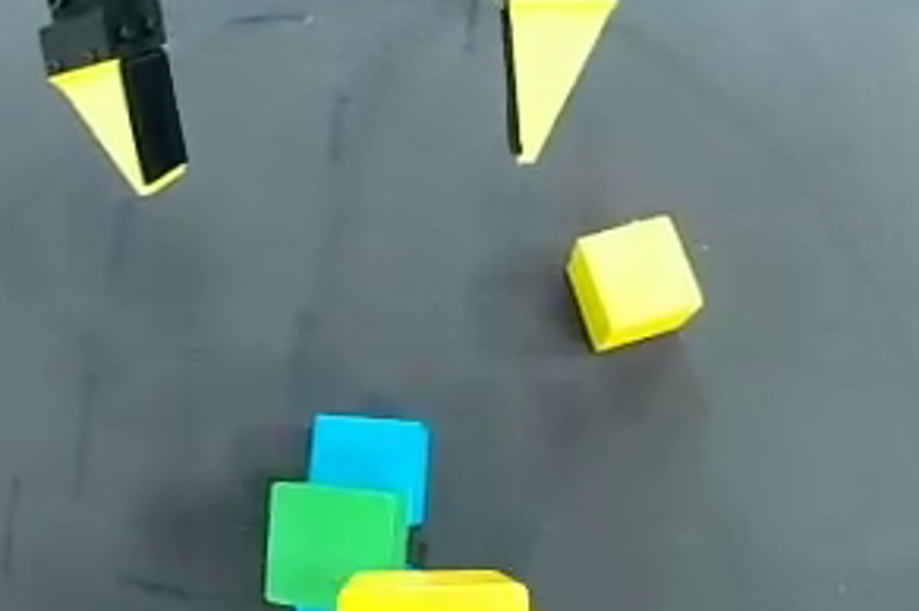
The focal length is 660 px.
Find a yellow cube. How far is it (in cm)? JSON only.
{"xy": [634, 285], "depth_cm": 18.6}
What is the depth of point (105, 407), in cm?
22.6
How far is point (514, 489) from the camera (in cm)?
20.8
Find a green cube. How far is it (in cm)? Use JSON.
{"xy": [325, 533], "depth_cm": 15.3}
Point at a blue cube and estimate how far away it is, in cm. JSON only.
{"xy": [376, 455], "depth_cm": 18.5}
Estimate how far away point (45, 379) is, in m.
0.231
